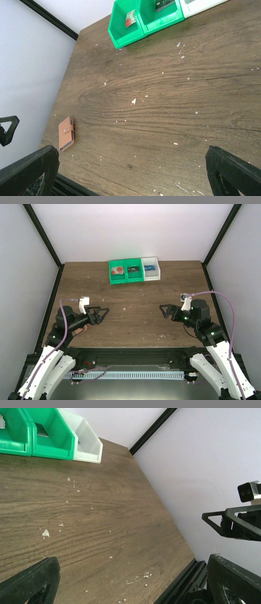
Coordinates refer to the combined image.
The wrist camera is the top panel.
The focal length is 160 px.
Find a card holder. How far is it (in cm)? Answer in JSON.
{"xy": [66, 134], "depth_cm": 57.4}
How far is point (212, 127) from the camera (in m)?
0.30
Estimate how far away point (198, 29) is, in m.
0.40
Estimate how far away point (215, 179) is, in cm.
8.4
